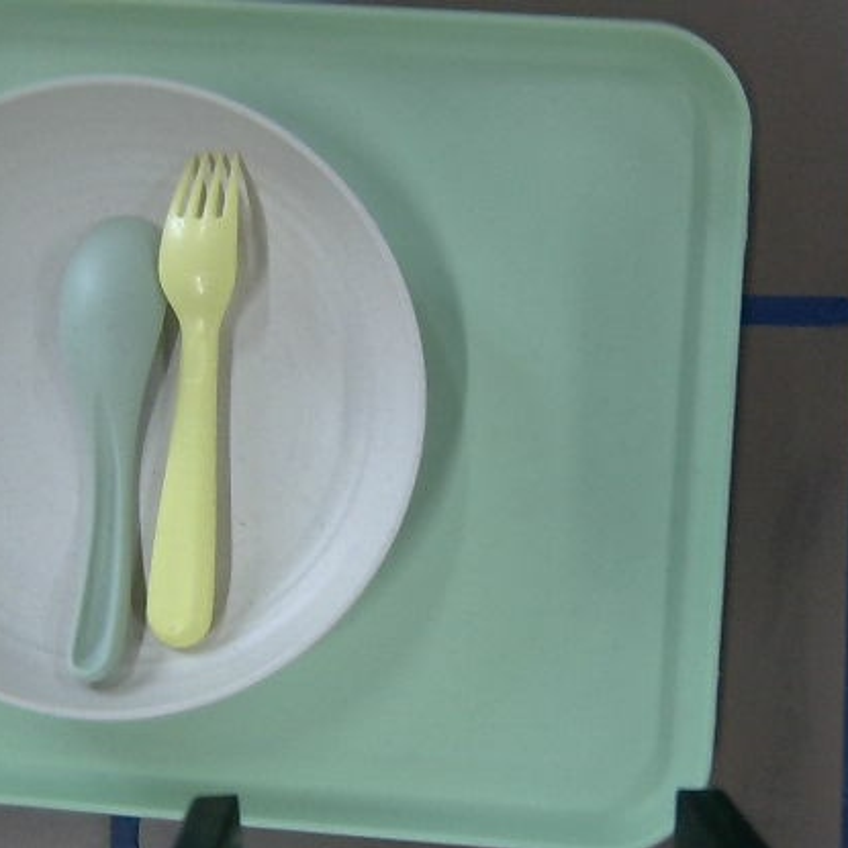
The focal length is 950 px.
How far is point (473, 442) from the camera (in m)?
0.315
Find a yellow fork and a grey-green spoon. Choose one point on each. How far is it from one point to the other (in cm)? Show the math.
Yellow fork: pixel (201, 233), depth: about 30.0 cm
Grey-green spoon: pixel (109, 317), depth: about 30.3 cm
Gap in the image plane: about 4.0 cm
Depth gap = 30.3 - 30.0 = 0.3 cm
Total distance = sqrt(gap in the image plane^2 + depth gap^2) = sqrt(4.0^2 + 0.3^2) = 4.0 cm
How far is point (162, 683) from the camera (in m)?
0.317
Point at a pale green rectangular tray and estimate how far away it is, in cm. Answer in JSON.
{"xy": [513, 693], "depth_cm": 31.5}
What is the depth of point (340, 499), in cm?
31.4
